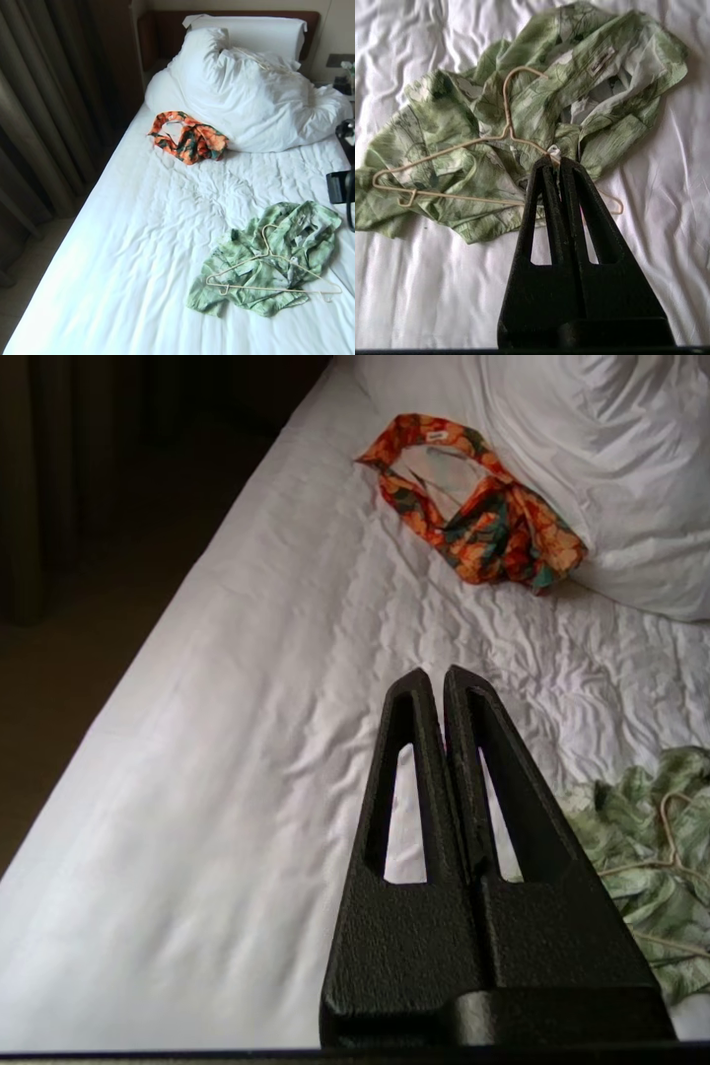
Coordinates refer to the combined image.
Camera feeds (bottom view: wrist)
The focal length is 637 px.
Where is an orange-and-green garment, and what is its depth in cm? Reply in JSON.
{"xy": [483, 504], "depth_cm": 110.2}
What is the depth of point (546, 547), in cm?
112.1
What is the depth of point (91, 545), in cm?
169.4
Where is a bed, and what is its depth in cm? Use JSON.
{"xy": [263, 749], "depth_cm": 78.3}
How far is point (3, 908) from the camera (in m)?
0.582
